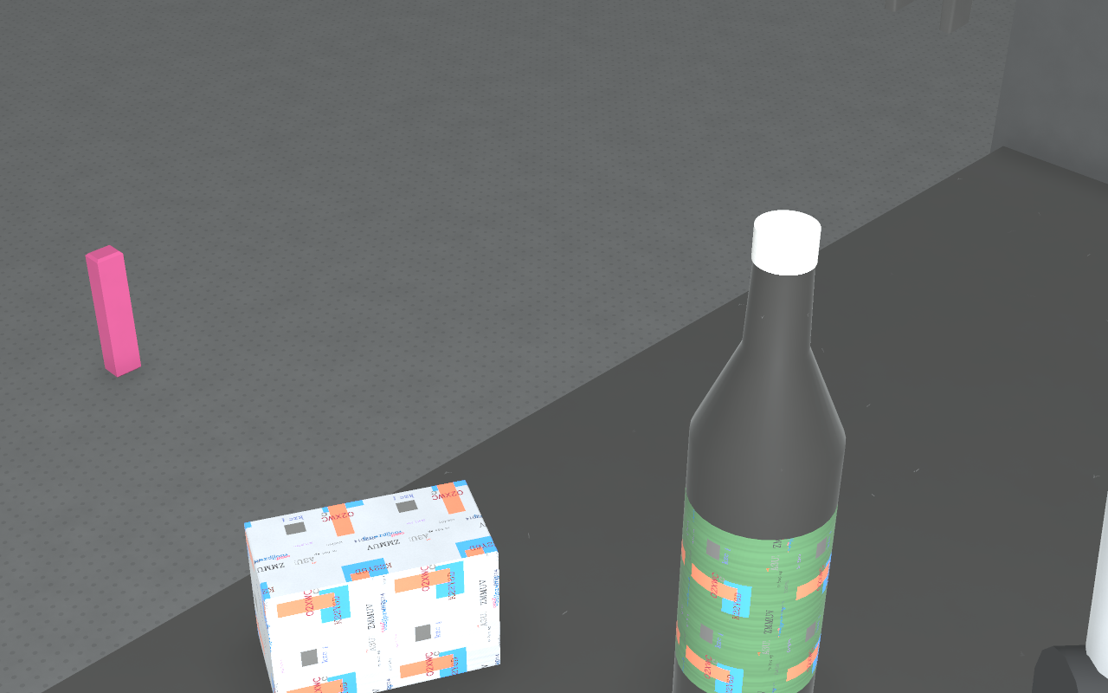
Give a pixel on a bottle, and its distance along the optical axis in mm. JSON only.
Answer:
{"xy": [762, 488], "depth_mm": 754}

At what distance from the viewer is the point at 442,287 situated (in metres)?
2.723

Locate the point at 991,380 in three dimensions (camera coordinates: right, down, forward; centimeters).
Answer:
(31.5, 2.5, 115.2)

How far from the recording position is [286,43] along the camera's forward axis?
360.8cm

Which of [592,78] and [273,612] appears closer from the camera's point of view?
[273,612]

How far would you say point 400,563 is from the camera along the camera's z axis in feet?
2.803

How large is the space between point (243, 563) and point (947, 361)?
3.986 ft

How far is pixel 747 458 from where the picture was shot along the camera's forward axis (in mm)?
751

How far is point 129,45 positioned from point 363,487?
1732 millimetres

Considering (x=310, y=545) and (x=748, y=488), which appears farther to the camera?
(x=310, y=545)

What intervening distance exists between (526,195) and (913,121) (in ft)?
2.807

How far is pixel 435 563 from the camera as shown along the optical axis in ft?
2.804

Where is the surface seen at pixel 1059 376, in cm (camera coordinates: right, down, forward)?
(36.5, 2.2, 115.7)

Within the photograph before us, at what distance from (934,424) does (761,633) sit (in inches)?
13.91

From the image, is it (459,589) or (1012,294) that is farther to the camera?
(1012,294)

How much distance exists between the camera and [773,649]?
0.810 metres

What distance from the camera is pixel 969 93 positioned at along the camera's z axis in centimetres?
340.1

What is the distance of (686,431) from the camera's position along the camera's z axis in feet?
3.600
